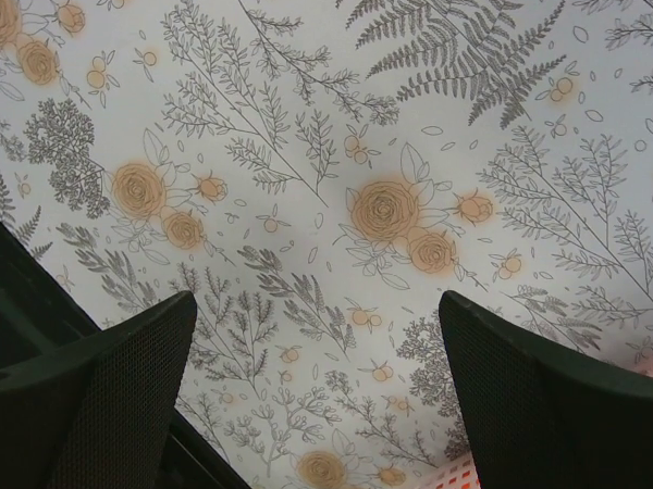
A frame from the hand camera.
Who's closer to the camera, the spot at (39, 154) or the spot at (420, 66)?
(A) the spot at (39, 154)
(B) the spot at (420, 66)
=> B
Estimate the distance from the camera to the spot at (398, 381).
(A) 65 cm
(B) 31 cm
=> B
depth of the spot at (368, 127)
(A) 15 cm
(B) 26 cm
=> B
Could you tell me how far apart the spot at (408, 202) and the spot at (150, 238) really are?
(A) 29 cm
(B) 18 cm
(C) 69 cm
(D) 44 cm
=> B
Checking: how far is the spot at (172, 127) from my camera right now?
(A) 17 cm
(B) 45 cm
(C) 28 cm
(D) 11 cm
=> C
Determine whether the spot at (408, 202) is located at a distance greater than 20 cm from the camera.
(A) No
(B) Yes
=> B
